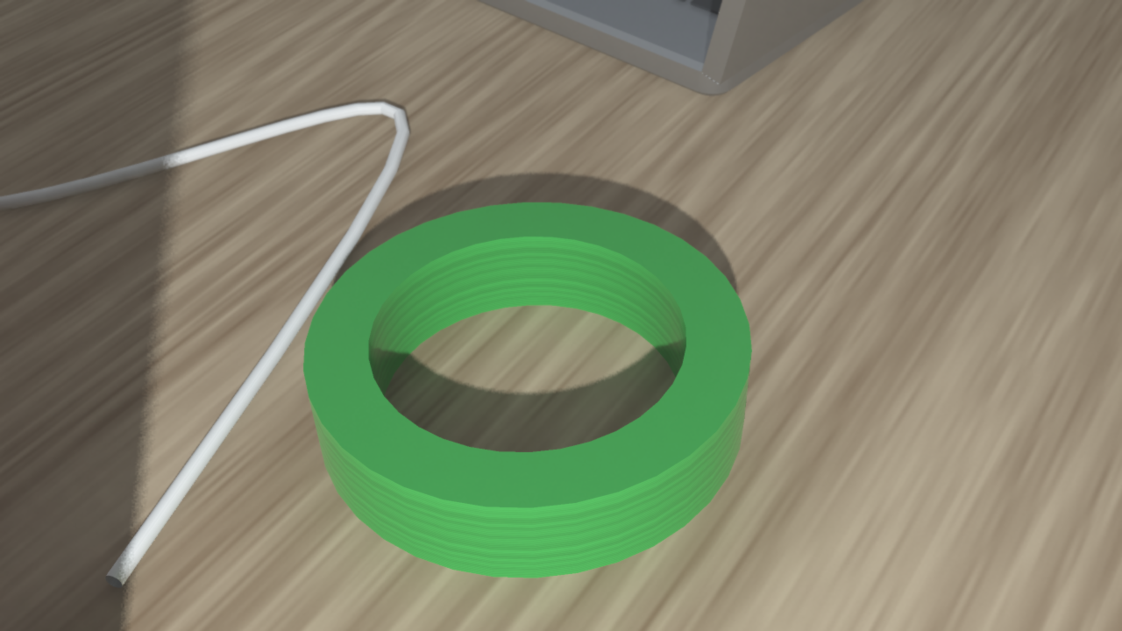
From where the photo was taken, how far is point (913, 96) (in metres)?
0.404

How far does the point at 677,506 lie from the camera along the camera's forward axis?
262mm

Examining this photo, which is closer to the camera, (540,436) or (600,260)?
(540,436)

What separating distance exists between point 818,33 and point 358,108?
0.172m

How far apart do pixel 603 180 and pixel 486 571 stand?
0.152m

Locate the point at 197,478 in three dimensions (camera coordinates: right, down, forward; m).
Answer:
(-0.087, 0.039, 0.282)

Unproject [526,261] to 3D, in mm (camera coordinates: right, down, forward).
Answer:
(-9, -14, 317)

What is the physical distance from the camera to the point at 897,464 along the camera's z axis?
0.921 feet

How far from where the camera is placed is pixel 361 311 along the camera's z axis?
291 millimetres

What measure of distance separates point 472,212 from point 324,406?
0.078m

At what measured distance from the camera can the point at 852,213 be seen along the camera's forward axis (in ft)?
1.166

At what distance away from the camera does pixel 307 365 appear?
0.908ft

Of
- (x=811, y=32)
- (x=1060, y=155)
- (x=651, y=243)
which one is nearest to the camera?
(x=651, y=243)

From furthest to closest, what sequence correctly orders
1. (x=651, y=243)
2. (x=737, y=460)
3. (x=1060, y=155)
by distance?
(x=1060, y=155) → (x=651, y=243) → (x=737, y=460)

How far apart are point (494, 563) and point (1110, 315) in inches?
7.16

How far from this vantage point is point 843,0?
438 millimetres

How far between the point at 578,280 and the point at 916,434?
9.6cm

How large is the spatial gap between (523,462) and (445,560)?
0.029 m

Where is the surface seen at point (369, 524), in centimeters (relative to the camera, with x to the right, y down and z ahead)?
(-4.4, 4.8, 27.0)

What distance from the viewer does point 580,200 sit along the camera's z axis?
36.4 centimetres

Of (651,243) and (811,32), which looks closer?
(651,243)

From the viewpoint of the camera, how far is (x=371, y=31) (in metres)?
0.448

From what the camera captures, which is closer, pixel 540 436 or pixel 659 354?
pixel 540 436
